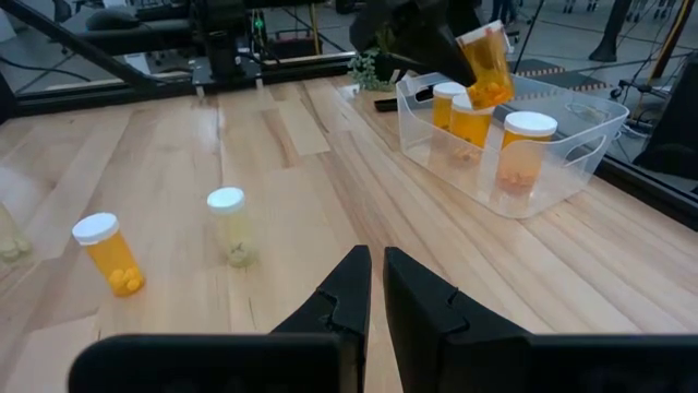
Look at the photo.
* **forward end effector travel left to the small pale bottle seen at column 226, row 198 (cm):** 15
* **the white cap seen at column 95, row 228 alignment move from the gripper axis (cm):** 18 to the left; 5 down
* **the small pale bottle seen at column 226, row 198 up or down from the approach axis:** down
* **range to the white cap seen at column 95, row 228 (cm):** 24
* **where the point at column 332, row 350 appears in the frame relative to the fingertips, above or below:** below
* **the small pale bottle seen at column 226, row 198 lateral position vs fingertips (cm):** 10 to the left
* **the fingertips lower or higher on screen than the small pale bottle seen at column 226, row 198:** lower
